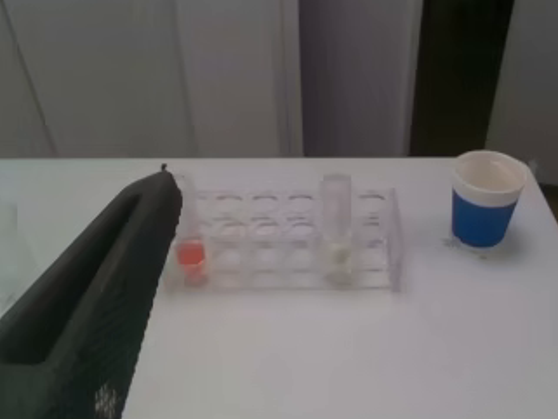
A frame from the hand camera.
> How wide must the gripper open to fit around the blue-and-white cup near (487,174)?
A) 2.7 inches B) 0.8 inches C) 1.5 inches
A
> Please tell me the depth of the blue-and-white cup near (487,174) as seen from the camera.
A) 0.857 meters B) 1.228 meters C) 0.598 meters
C
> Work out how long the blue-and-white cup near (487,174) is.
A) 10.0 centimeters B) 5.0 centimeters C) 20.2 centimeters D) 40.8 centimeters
A
